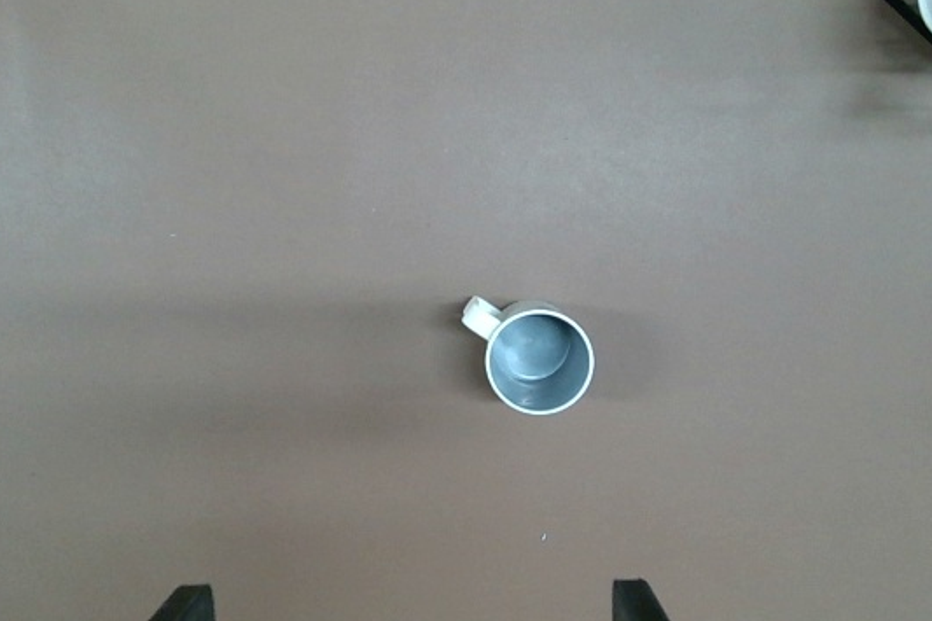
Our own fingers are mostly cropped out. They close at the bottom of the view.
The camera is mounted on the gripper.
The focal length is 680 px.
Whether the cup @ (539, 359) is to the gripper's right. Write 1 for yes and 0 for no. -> 1
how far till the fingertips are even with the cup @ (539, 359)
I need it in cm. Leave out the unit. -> 43.8
